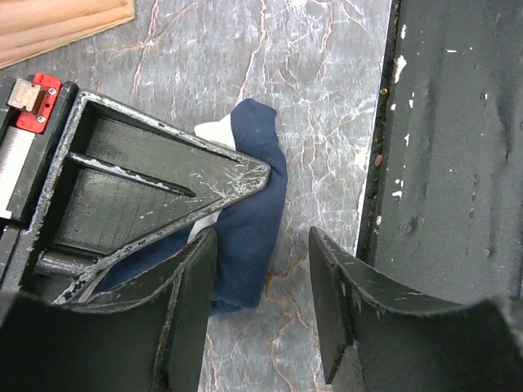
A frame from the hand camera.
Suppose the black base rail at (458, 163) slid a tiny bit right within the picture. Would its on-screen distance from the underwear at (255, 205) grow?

yes

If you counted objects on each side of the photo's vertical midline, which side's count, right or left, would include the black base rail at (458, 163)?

right

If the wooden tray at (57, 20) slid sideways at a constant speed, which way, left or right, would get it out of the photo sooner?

left

